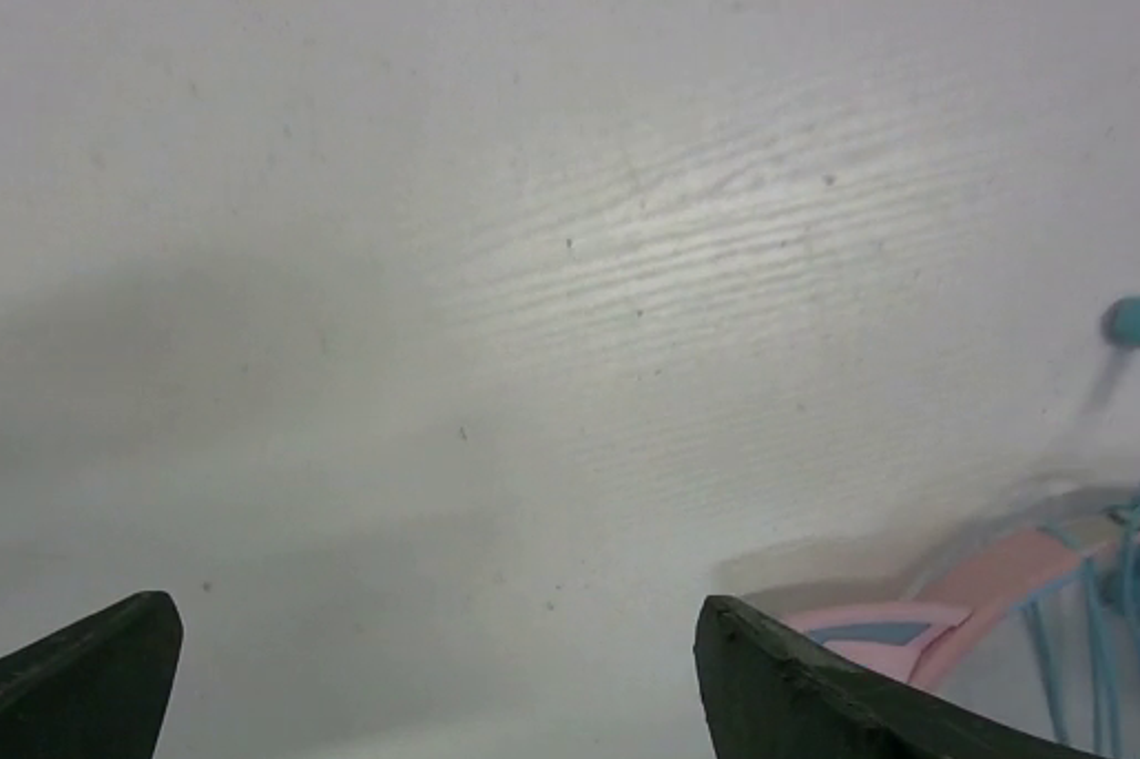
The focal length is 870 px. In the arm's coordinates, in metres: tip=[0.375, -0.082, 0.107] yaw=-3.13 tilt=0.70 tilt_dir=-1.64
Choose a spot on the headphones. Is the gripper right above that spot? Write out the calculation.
Headphones: pixel (1059, 580)
Spot straight below the gripper: (420, 494)
Error right in the picture ≈ 0.201 m
Error up in the picture ≈ -0.031 m
Picture right, in the arm's axes = (cos(yaw), sin(yaw)) = (cos(-3.13), sin(-3.13)) = (-1.000, -0.012)
Picture up, in the arm's axes = (-sin(yaw), cos(yaw)) = (0.012, -1.000)
Move = error right × picture right + error up × picture up = 0.201 × (-1.000, -0.012) + (-0.031) × (0.012, -1.000) = (-0.201, 0.029) m
Target = tip + move = (0.375, -0.082) + (-0.201, 0.029) = (0.174, -0.053) m
Distance to move = √((-0.201)² + 0.029²) = 0.203 m
Lined up (within 0.02 m)? 0.203 ≥ 0.02, so no
